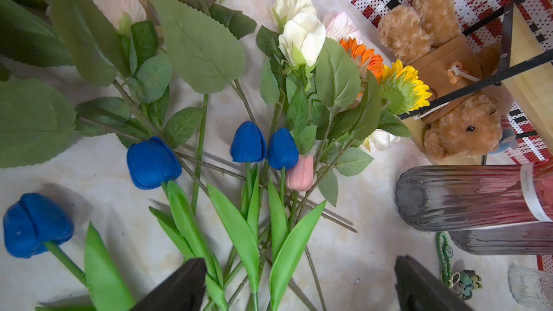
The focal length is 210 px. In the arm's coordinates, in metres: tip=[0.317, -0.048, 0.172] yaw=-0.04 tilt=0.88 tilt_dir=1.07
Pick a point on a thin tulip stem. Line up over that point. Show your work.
Thin tulip stem: at (54, 250)
Where the gripper would land: (237, 241)
Offset right in the picture ≈ -0.136 m
Offset up in the picture ≈ -0.001 m
Picture right, in the arm's axes = (cos(yaw), sin(yaw)) = (cos(-0.04), sin(-0.04)) = (0.999, -0.040)
Picture up, in the arm's axes = (-sin(yaw), cos(yaw)) = (0.040, 0.999)
Move = offset right × picture right + offset up × picture up = -0.136 × (0.999, -0.040) + (-0.001) × (0.040, 0.999) = (-0.136, 0.004) m
Target = tip + move = (0.317, -0.048) + (-0.136, 0.004) = (0.181, -0.044) m
Length of the move = √((-0.136)² + 0.004²) = 0.136 m
Lined up before the move (within 0.02 m)? 0.136 ≥ 0.02, so no
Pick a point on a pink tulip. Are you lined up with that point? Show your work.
Pink tulip: at (299, 178)
Where the gripper would land: (237, 241)
Offset right in the picture ≈ 0.063 m
Offset up in the picture ≈ 0.062 m
Picture right, in the arm's axes = (cos(yaw), sin(yaw)) = (cos(-0.04), sin(-0.04)) = (0.999, -0.040)
Picture up, in the arm's axes = (-sin(yaw), cos(yaw)) = (0.040, 0.999)
Move = offset right × picture right + offset up × picture up = 0.063 × (0.999, -0.040) + 0.062 × (0.040, 0.999) = (0.065, 0.059) m
Target = tip + move = (0.317, -0.048) + (0.065, 0.059) = (0.382, 0.011) m
Length of the move = √(0.065² + 0.059²) = 0.088 m
Lined up (within 0.02 m)? 0.088 ≥ 0.02, so no
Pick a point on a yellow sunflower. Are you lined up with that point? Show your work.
Yellow sunflower: at (404, 90)
Where the gripper would land: (237, 241)
Offset right in the picture ≈ 0.217 m
Offset up in the picture ≈ 0.190 m
Picture right, in the arm's axes = (cos(yaw), sin(yaw)) = (cos(-0.04), sin(-0.04)) = (0.999, -0.040)
Picture up, in the arm's axes = (-sin(yaw), cos(yaw)) = (0.040, 0.999)
Move = offset right × picture right + offset up × picture up = 0.217 × (0.999, -0.040) + 0.190 × (0.040, 0.999) = (0.224, 0.181) m
Target = tip + move = (0.317, -0.048) + (0.224, 0.181) = (0.541, 0.133) m
Length of the move = √(0.224² + 0.181²) = 0.288 m
Lined up (within 0.02 m)? 0.288 ≥ 0.02, so no
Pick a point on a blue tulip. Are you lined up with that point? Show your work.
Blue tulip: at (153, 162)
Where the gripper would land: (237, 241)
Offset right in the picture ≈ -0.079 m
Offset up in the picture ≈ 0.063 m
Picture right, in the arm's axes = (cos(yaw), sin(yaw)) = (cos(-0.04), sin(-0.04)) = (0.999, -0.040)
Picture up, in the arm's axes = (-sin(yaw), cos(yaw)) = (0.040, 0.999)
Move = offset right × picture right + offset up × picture up = -0.079 × (0.999, -0.040) + 0.063 × (0.040, 0.999) = (-0.076, 0.066) m
Target = tip + move = (0.317, -0.048) + (-0.076, 0.066) = (0.241, 0.018) m
Length of the move = √((-0.076)² + 0.066²) = 0.101 m
Lined up (within 0.02 m)? 0.101 ≥ 0.02, so no
